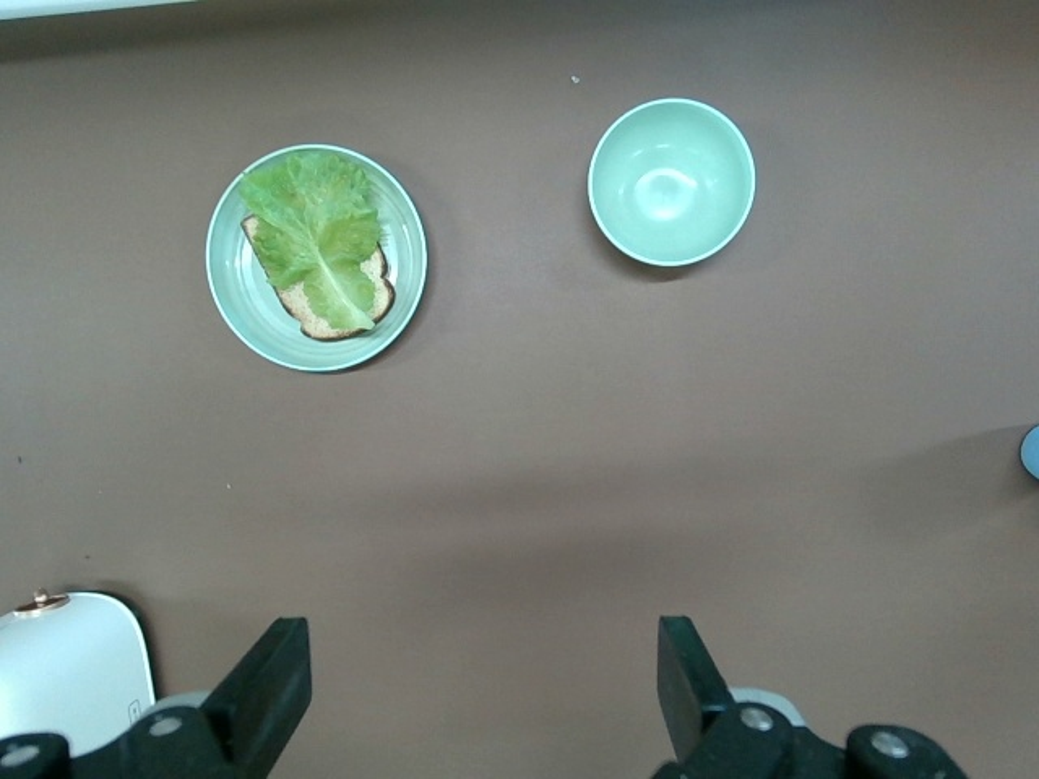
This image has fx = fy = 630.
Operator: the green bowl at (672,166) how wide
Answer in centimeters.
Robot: About 13.4 cm across.
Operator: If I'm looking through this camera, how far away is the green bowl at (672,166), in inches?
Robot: The green bowl at (672,166) sits about 21.4 in away.
